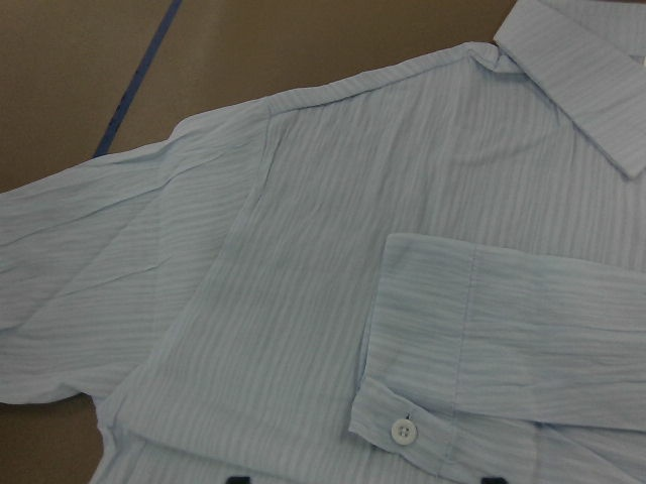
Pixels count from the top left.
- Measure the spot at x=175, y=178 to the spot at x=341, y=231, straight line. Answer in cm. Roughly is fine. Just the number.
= 12
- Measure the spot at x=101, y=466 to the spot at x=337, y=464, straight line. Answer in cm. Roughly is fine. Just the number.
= 13
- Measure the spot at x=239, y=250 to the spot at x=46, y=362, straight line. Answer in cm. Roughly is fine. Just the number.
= 14
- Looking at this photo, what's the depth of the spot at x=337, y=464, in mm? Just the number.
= 227
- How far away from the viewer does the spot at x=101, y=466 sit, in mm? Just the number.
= 252
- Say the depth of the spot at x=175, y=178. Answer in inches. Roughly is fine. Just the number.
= 12
